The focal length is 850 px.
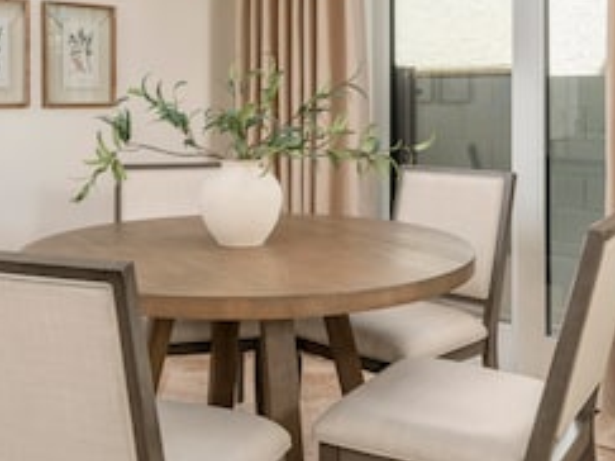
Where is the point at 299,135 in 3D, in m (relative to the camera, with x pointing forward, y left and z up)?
(2.35, 0.02, 0.27)

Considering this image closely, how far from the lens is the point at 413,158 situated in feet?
12.9

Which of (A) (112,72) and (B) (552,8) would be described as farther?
(A) (112,72)

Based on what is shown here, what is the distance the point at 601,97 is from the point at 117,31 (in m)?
2.20

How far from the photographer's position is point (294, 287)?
186 cm

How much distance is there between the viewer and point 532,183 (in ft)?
11.2

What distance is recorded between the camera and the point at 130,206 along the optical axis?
314 centimetres

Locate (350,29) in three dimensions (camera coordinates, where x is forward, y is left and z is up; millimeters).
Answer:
(3796, -195, 917)

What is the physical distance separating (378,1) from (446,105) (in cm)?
61

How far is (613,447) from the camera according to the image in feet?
9.96

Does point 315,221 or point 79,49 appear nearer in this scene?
point 315,221

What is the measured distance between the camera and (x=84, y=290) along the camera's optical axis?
1391 mm

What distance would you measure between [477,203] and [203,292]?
1.33 m

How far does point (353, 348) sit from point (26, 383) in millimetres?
1133

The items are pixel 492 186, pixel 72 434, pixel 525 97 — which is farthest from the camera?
pixel 525 97

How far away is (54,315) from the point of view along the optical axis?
1.43 m

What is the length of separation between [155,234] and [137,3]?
73.8 inches

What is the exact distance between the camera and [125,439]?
147 cm

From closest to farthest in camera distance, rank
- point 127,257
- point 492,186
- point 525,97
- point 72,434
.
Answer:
1. point 72,434
2. point 127,257
3. point 492,186
4. point 525,97

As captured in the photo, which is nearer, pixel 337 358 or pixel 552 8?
pixel 337 358

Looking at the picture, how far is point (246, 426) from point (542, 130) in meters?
2.00

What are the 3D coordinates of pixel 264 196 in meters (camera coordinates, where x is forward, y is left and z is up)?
(2.31, 0.12, 0.10)

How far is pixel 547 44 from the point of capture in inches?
131
